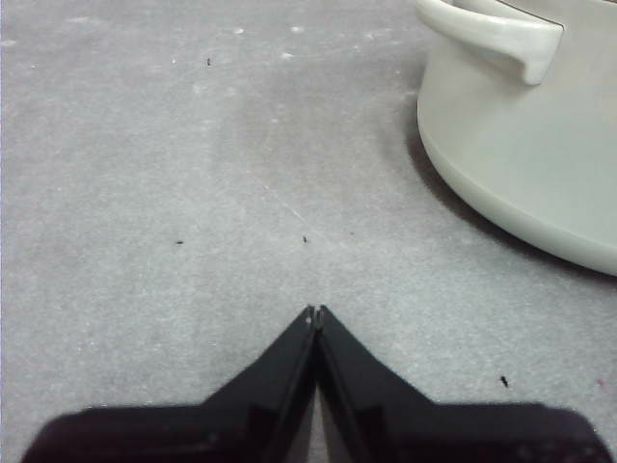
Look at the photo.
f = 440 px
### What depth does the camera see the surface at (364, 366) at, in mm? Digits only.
92

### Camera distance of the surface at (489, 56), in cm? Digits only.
20.2

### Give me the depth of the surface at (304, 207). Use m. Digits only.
0.274

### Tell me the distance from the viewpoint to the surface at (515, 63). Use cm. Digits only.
19.1

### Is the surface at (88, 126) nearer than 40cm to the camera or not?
Yep.

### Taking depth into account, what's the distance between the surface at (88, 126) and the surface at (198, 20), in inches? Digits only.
9.2

